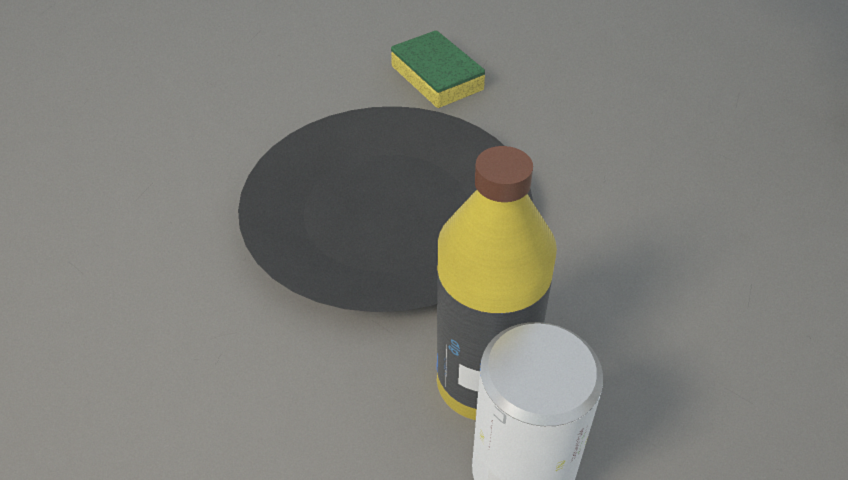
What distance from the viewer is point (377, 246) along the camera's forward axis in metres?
0.63

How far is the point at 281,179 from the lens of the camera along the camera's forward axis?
67.6 cm

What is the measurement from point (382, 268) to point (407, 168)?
0.12 m

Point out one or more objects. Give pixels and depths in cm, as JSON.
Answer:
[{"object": "plate", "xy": [361, 205], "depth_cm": 66.5}, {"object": "bottle", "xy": [489, 271], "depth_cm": 41.9}]

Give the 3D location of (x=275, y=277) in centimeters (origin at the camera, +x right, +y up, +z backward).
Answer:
(-11.4, -2.9, -58.9)

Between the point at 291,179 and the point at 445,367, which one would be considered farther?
the point at 291,179

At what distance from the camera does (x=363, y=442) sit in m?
0.52

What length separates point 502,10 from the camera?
890 mm

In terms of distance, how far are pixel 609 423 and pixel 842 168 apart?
0.36m

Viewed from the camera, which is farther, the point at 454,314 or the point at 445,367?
the point at 445,367

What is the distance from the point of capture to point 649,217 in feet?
2.16

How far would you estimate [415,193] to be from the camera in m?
0.68

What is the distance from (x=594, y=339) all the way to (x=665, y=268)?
0.319 ft

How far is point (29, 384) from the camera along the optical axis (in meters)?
0.55

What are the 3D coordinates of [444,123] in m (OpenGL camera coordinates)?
(0.019, 0.110, -0.720)

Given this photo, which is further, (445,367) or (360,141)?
(360,141)

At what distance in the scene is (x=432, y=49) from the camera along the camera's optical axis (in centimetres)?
79.1

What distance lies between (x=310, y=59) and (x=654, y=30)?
0.39 meters
